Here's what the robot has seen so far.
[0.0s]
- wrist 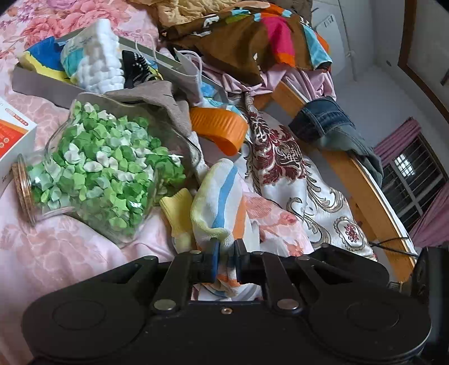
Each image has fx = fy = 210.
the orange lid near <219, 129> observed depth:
0.239 m
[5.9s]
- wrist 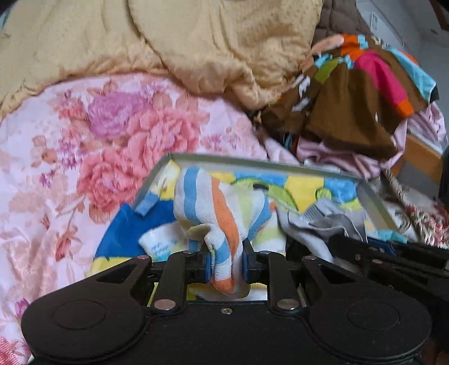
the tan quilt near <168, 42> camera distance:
0.405 m
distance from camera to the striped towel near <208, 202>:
0.140 m
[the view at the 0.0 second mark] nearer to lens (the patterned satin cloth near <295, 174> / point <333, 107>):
the patterned satin cloth near <295, 174>
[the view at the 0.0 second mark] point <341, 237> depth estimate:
0.312 m
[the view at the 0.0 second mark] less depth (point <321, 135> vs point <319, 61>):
point <321, 135>
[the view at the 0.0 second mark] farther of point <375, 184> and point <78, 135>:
point <375, 184>
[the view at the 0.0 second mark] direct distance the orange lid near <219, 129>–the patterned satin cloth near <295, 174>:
0.162 m
